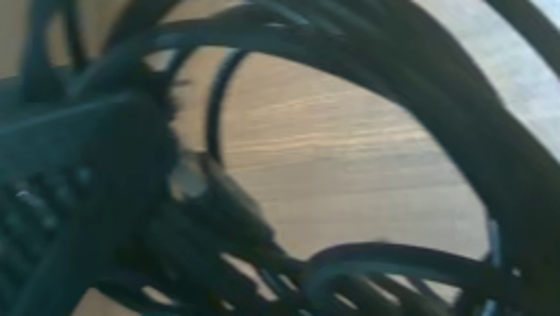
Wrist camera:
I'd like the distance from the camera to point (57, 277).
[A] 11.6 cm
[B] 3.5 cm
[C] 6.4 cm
A
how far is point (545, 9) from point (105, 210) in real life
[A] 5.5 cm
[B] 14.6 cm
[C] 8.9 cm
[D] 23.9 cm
D
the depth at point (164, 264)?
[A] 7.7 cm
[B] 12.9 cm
B
